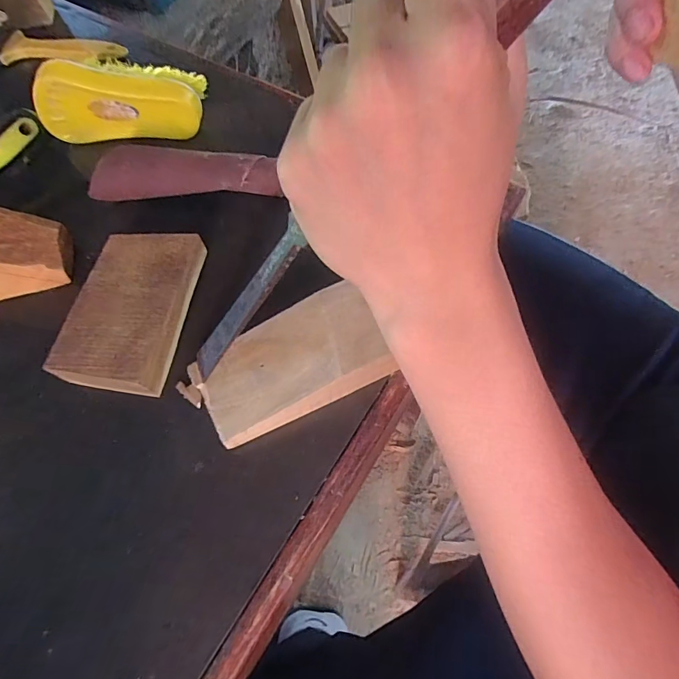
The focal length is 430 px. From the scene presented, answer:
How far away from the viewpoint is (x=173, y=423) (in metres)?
0.26

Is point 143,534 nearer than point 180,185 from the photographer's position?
Yes

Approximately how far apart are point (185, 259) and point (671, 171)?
5.015 feet

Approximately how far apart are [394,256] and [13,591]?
0.25 m

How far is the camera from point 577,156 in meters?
1.32

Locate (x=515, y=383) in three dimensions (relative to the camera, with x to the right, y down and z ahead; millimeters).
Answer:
(66, 17, 161)

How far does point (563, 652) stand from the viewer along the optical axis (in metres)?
0.16

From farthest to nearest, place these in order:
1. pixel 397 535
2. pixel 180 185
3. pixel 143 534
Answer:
pixel 397 535 → pixel 180 185 → pixel 143 534

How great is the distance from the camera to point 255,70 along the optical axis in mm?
1241

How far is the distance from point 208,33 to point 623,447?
94.5 cm

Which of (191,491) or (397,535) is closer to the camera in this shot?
(191,491)

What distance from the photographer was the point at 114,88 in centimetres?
32.2

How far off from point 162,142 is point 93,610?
0.34 metres

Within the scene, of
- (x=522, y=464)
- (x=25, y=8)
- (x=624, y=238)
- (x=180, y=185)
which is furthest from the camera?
(x=624, y=238)

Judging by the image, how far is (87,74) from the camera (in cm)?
31.7

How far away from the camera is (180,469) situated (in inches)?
9.60

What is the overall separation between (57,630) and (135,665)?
44 mm

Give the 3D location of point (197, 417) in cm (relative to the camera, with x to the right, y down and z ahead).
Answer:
(-8.5, 4.7, 25.6)

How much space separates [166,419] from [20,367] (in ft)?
0.33

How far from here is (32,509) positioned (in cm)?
23.6

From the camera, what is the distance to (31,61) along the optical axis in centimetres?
41.7

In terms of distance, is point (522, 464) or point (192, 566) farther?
point (192, 566)

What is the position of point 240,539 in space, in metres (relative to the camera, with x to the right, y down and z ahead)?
(-0.053, 0.106, 0.227)
